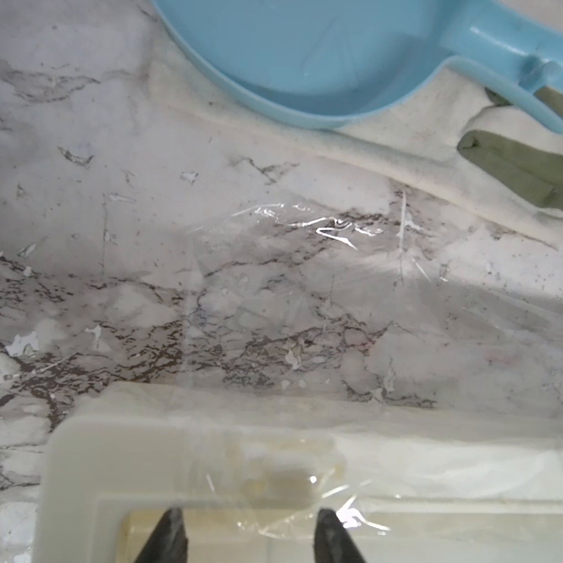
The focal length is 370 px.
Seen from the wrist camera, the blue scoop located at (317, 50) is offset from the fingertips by 0.03 m to the right.
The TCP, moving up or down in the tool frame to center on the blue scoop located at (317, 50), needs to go 0.11 m up.
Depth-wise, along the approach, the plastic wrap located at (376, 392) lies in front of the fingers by 0.10 m.
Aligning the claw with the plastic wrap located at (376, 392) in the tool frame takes 0.07 m to the right and 0.03 m down.
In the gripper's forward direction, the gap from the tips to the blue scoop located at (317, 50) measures 0.14 m.
